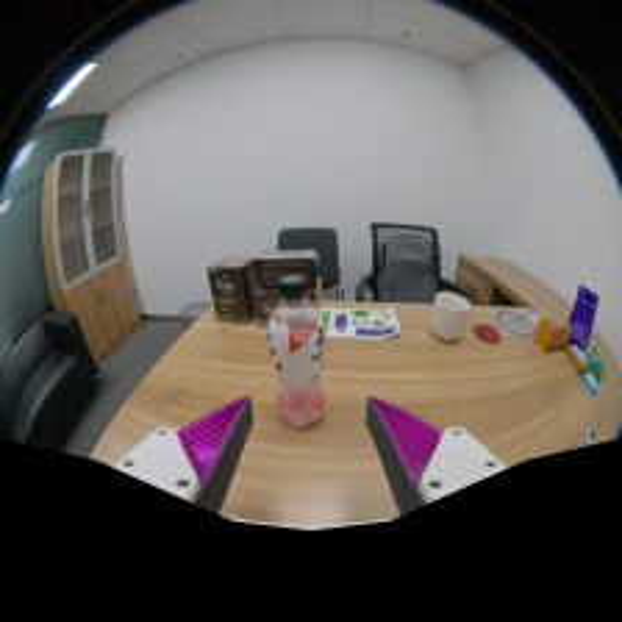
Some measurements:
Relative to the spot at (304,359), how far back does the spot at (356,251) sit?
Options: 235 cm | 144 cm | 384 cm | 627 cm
144 cm
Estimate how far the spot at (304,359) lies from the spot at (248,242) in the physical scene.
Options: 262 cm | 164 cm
164 cm
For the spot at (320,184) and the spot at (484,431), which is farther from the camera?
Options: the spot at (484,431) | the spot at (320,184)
the spot at (320,184)
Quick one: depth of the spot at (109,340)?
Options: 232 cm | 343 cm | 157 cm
157 cm
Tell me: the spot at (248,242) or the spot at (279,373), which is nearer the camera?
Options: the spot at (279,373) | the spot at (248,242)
the spot at (279,373)
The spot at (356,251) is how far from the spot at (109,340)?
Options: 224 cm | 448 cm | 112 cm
224 cm
